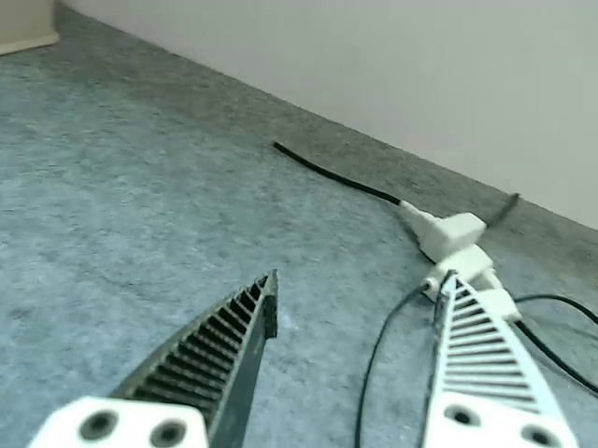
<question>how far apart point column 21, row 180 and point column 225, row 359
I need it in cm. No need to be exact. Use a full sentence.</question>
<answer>The Euclidean distance from point column 21, row 180 to point column 225, row 359 measures 24 cm.</answer>
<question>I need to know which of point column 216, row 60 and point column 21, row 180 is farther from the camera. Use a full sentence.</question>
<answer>Between point column 216, row 60 and point column 21, row 180, the object deeper in the scene is point column 216, row 60.</answer>
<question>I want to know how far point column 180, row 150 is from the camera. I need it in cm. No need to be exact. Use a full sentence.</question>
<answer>The distance from the camera to point column 180, row 150 is 34 cm.</answer>
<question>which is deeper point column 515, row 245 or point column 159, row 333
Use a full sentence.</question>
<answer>From the camera's viewpoint, the farther of point column 515, row 245 and point column 159, row 333 is point column 515, row 245.</answer>
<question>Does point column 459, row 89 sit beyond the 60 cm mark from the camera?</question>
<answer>No</answer>
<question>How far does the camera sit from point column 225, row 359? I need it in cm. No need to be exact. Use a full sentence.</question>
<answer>Along the camera's viewing axis, point column 225, row 359 is 9 cm out.</answer>
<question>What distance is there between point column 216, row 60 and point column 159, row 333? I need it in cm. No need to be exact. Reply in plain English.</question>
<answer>Straight-line distance, point column 216, row 60 to point column 159, row 333: 33 cm.</answer>
